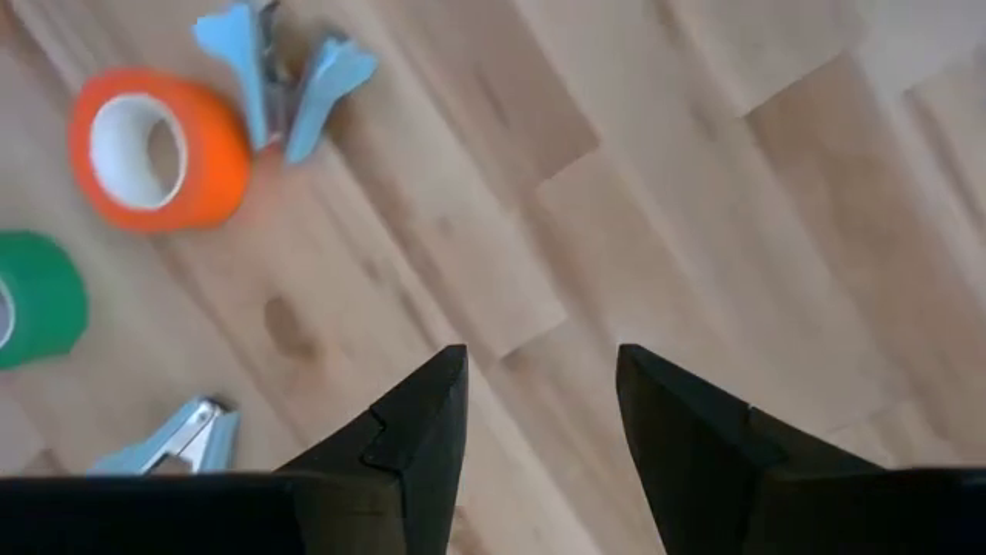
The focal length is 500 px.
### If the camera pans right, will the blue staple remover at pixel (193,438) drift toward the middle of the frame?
no

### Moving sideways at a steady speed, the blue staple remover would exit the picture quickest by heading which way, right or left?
left

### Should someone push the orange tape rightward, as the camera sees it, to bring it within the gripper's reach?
yes

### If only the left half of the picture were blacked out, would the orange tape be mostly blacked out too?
yes

